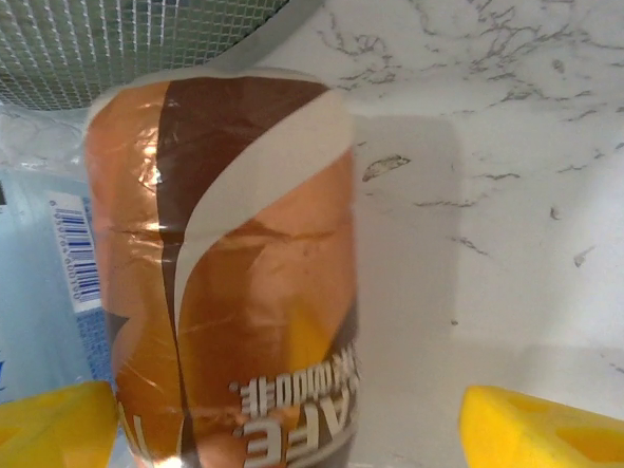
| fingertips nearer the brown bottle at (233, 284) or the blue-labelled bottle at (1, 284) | The brown bottle. |
